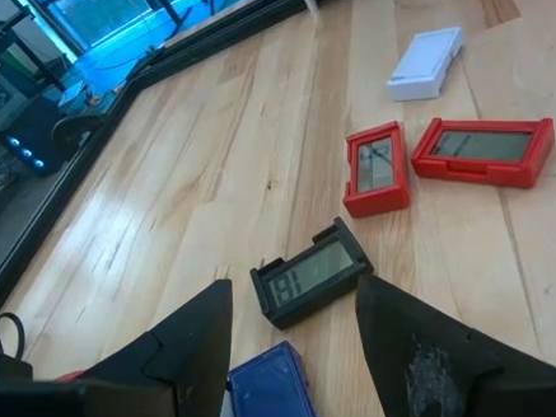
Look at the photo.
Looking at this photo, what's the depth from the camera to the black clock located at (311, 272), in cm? About 22.2 centimeters.
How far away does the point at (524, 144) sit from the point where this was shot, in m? Looks like 0.212 meters.
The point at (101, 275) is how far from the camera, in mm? Roughly 348 millimeters from the viewpoint.
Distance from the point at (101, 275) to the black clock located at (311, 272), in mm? ~213 millimeters
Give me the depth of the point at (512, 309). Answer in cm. Roughly 17.3 centimeters.
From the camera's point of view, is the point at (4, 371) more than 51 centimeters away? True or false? False.
